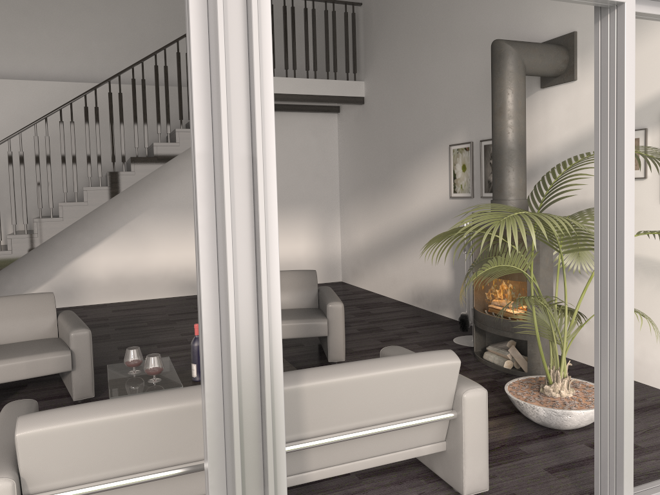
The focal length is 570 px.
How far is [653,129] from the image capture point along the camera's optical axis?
13.0 feet

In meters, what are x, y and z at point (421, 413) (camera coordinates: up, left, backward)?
(-0.86, -0.42, -2.61)

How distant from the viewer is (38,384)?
4.51m

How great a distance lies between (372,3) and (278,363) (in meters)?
6.96

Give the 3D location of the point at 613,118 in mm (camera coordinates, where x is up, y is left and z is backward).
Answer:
(434, -1148, -2314)

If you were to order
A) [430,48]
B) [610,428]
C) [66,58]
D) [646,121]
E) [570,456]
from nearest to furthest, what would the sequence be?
[610,428], [570,456], [646,121], [430,48], [66,58]

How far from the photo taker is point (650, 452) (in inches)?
121

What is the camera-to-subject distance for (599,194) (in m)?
2.39

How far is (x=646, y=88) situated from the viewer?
4.01m

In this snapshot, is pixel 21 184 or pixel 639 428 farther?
pixel 21 184

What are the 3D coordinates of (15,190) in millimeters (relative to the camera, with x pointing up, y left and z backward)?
(452, 4069, -7396)

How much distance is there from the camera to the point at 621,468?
7.75 feet

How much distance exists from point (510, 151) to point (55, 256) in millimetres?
6043

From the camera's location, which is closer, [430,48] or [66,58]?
[430,48]

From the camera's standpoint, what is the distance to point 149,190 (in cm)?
802

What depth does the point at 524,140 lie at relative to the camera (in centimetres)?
450

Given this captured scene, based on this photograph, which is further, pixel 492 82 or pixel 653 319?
pixel 492 82

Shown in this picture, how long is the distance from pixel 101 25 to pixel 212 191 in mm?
8089

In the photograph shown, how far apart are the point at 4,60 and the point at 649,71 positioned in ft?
26.7

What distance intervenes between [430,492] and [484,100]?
400 centimetres

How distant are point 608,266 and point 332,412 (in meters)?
1.30

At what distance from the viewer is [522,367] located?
444 cm

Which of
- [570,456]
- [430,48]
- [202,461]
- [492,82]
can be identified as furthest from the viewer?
[430,48]
